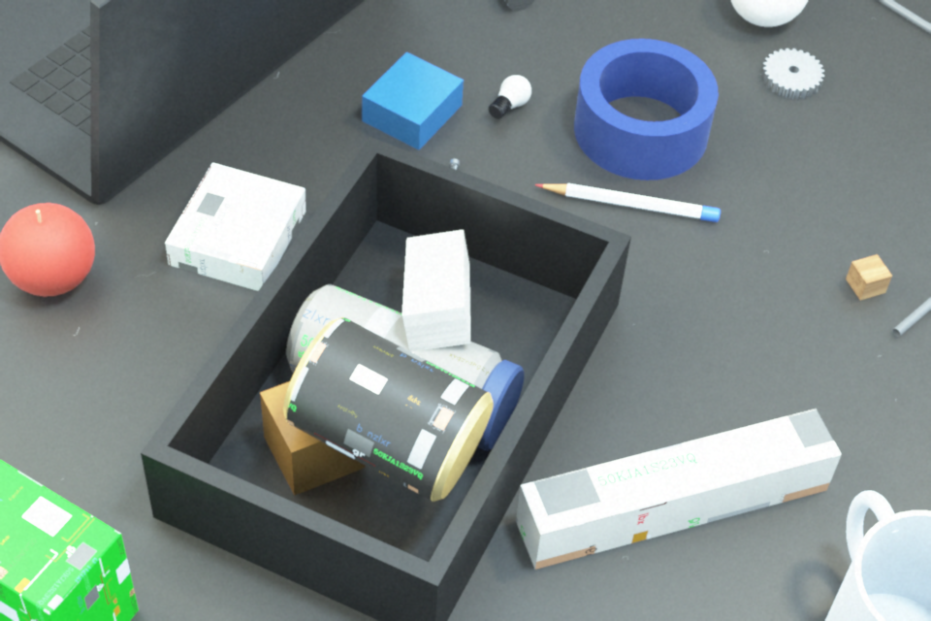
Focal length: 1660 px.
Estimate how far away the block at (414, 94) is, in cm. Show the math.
True size: about 6.6 cm
Opposite edges: (393, 136), (430, 64)
Apparent size = sqrt((430 - 393)^2 + (136 - 64)^2) = 81 px
Distance = focal length * true size / apparent size = 1660 * 6.6 / 81 = 135.3 cm
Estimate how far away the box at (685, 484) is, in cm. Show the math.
True size: about 21.0 cm
Opposite edges: (519, 529), (835, 444)
Apparent size = sqrt((835 - 519)^2 + (529 - 444)^2) = 327 px
Distance = focal length * true size / apparent size = 1660 * 21.0 / 327 = 106.6 cm
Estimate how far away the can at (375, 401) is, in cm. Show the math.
True size: about 11.9 cm
Opposite edges: (300, 362), (473, 453)
Apparent size = sqrt((473 - 300)^2 + (453 - 362)^2) = 195 px
Distance = focal length * true size / apparent size = 1660 * 11.9 / 195 = 101.3 cm
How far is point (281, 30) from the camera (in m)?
1.277
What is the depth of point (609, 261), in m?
1.111
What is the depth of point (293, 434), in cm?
104.0
